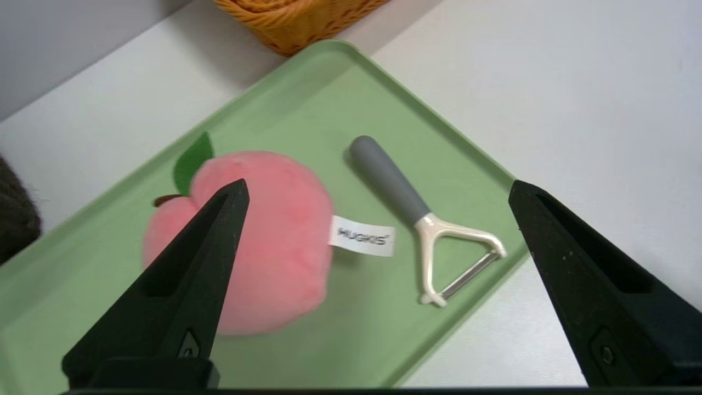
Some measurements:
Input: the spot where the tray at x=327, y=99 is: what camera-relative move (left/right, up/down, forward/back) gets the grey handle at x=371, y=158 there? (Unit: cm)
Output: left 3.8, up 6.1, forward 5.0
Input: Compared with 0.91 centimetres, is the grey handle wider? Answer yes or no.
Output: Yes
